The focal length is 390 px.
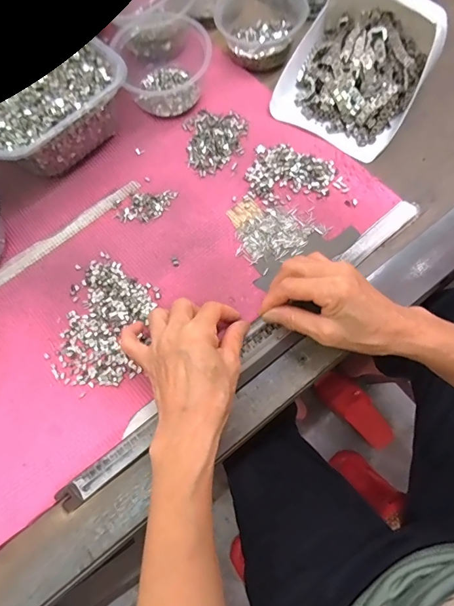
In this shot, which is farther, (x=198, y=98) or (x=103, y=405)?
(x=198, y=98)

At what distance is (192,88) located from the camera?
1.611ft

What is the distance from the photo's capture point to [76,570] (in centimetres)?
33.1

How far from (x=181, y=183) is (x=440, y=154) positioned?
0.304 m

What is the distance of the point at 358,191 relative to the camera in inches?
17.08

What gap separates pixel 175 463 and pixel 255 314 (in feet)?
0.530

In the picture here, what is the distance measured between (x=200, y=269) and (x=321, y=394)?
2.345 ft

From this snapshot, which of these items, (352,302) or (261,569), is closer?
(352,302)

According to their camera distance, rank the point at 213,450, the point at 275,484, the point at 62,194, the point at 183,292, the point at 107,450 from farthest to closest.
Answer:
the point at 275,484, the point at 62,194, the point at 183,292, the point at 107,450, the point at 213,450

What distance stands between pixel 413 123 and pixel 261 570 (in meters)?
0.585

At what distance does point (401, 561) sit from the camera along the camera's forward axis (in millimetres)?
385

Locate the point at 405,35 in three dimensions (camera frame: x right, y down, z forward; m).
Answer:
(0.218, -0.327, 0.480)

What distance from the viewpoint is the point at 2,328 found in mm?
402

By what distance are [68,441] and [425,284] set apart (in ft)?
1.248

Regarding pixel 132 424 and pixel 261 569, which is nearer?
pixel 132 424

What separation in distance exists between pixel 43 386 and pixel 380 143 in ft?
1.483

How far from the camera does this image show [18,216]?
0.450 m

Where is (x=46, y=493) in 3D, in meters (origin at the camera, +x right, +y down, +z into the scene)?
(-0.158, 0.167, 0.345)

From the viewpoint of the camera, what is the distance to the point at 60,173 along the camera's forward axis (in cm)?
45.8

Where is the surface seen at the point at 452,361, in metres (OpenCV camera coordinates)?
(0.186, 0.048, 0.323)

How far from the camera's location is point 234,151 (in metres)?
0.464

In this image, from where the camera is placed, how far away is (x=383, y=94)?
1.468 ft

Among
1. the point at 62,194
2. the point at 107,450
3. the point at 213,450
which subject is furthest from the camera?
the point at 62,194
